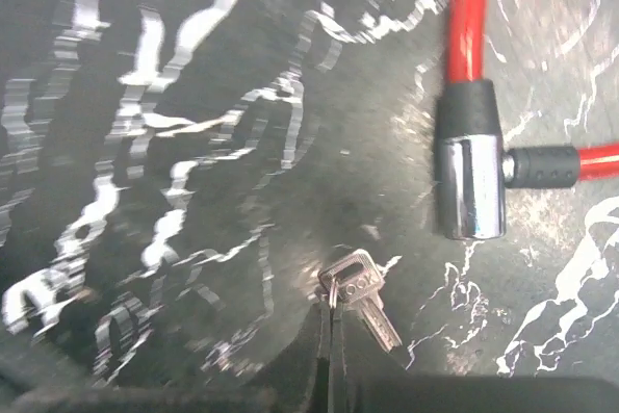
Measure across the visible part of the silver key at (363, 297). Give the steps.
Physical size ~ 4.6 cm
Edges: (340, 260), (394, 346)
Size in the image = sqrt((394 - 340)**2 + (346 - 260)**2) = 102 px
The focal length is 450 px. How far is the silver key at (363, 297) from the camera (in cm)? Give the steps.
Depth = focal length * physical size / size in the image = 450 * 4.6 / 102 = 20.3 cm
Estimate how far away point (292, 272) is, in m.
0.205
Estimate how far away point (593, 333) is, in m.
0.199
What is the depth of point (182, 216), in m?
0.206
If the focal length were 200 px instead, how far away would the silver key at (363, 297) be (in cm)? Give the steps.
Depth = focal length * physical size / size in the image = 200 * 4.6 / 102 = 9.0 cm
